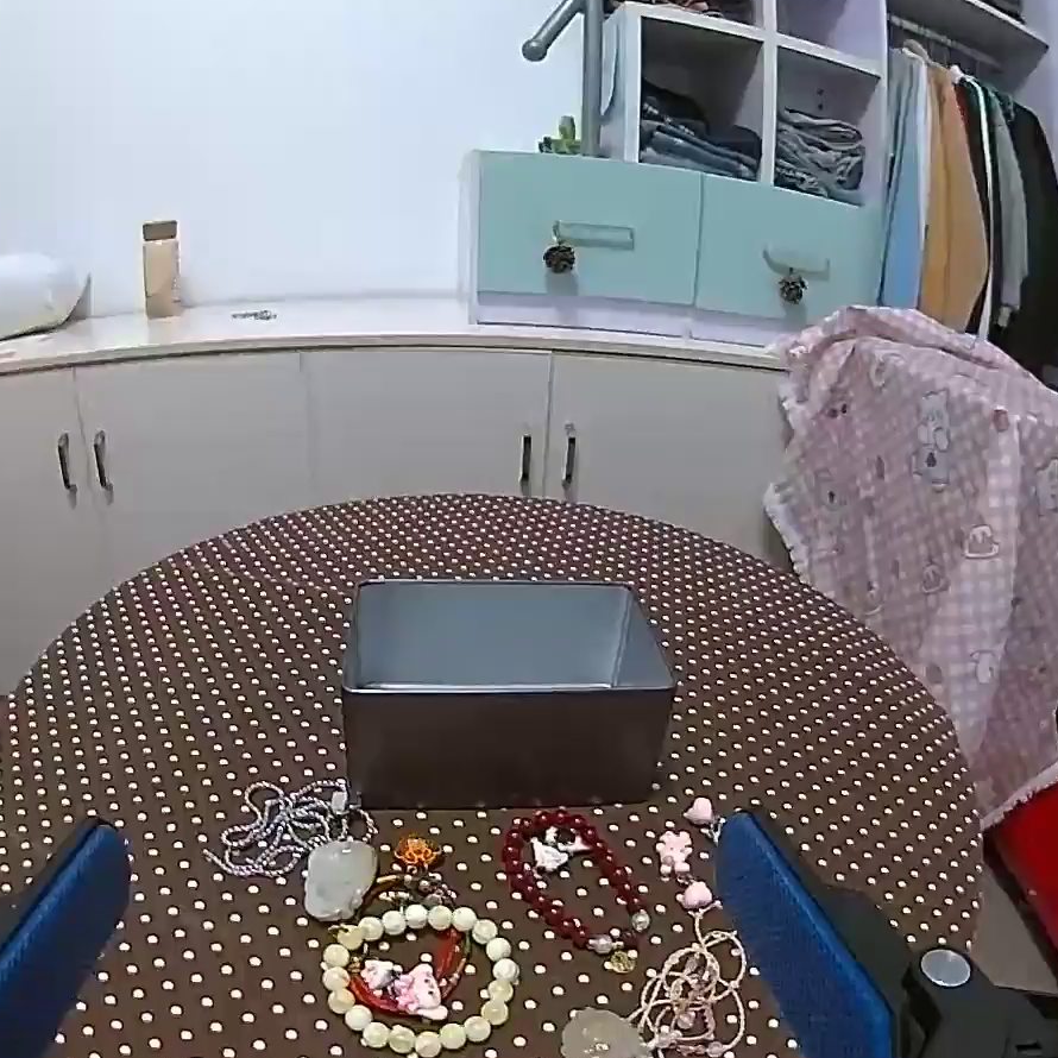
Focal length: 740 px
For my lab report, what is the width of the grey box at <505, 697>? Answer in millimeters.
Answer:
~137 millimeters
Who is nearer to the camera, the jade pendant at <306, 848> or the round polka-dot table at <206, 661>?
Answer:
the jade pendant
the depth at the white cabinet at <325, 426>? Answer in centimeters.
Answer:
~109.2 centimeters
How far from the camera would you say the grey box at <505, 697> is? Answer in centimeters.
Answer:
~29.3 centimeters
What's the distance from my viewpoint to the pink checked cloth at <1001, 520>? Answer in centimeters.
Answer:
~66.3 centimeters
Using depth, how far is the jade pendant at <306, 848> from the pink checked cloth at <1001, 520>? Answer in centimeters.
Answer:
~84.0 centimeters
